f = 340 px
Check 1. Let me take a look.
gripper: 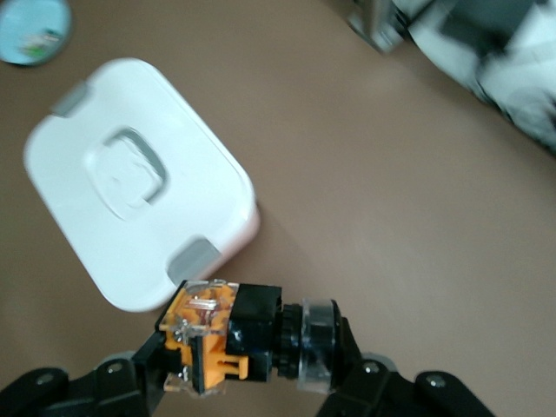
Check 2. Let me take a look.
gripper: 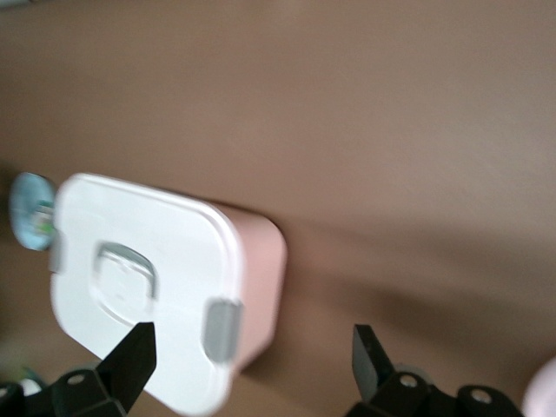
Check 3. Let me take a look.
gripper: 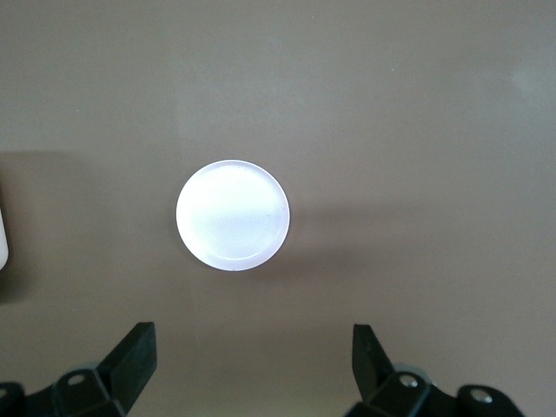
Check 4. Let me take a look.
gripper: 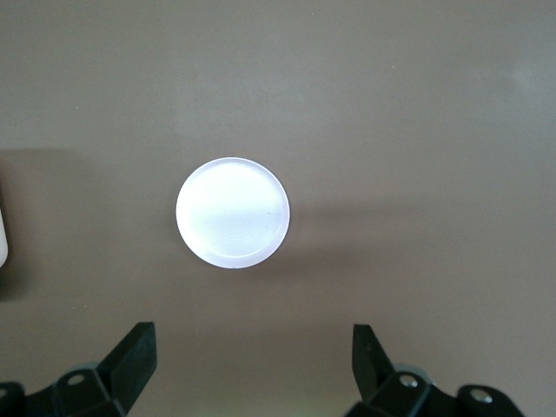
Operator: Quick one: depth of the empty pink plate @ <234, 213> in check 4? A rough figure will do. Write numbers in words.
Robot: fifty-six centimetres
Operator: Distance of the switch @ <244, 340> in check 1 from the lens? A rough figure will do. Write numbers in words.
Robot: twelve centimetres
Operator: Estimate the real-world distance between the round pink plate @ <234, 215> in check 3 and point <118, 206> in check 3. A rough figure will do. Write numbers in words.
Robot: nineteen centimetres
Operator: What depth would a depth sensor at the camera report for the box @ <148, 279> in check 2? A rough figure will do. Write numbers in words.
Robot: thirty-eight centimetres
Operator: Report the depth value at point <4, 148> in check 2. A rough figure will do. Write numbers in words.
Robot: ninety-one centimetres
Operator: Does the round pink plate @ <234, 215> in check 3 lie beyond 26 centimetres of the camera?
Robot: yep
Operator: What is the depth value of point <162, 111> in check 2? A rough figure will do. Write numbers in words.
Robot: fifty-eight centimetres
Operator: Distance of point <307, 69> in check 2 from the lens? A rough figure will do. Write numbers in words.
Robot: forty-four centimetres
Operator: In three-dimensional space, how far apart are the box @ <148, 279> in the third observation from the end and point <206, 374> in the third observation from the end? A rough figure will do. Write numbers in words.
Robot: twelve centimetres
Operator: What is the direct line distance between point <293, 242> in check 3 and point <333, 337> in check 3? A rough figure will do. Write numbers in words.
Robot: nineteen centimetres
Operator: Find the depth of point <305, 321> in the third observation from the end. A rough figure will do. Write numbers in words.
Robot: forty-six centimetres
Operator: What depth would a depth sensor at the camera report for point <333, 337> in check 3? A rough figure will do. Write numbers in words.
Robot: sixty centimetres
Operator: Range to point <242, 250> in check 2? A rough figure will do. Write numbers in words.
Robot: thirty-three centimetres
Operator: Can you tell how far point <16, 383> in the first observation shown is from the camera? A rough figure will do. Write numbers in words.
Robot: ten centimetres
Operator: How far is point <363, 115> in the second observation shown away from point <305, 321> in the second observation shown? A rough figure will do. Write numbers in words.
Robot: twenty-eight centimetres
